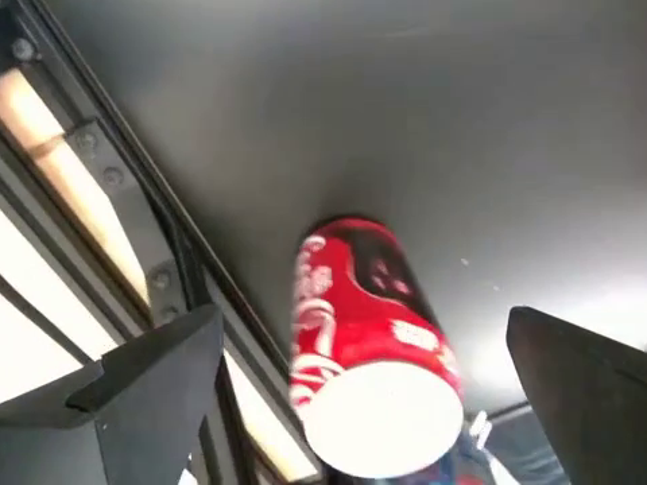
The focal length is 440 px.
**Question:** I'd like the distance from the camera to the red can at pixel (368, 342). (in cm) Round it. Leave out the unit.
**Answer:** 16

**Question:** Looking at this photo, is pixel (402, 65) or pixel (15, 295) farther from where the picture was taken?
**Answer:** pixel (15, 295)

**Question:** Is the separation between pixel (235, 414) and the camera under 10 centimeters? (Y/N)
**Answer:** N

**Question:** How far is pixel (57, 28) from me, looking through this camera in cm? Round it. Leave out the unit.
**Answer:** 21

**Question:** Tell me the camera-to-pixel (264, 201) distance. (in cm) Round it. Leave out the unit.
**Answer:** 26

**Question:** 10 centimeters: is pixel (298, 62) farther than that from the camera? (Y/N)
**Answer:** Y

